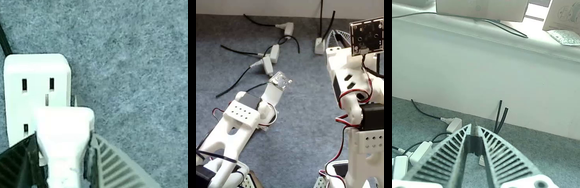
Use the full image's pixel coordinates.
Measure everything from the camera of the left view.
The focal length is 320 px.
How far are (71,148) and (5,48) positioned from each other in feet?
0.210

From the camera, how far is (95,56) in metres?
0.159

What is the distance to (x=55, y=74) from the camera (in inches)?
5.53

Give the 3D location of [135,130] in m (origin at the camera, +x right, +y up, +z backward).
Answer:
(0.022, -0.019, -0.170)

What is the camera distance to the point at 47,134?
0.405 ft

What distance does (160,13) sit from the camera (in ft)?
0.509

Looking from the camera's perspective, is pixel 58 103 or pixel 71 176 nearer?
pixel 71 176

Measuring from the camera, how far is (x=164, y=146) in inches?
6.79

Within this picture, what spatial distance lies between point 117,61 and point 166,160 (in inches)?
2.37

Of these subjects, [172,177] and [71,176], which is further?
[172,177]

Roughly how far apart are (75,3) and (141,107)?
0.061m

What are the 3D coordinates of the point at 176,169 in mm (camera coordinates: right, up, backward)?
(44, -40, -176)

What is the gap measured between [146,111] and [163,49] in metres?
0.032

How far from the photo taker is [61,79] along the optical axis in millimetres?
141

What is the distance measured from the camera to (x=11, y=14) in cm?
15.2

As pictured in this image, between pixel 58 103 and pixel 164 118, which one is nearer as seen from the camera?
pixel 58 103

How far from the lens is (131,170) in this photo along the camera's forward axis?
0.349 feet
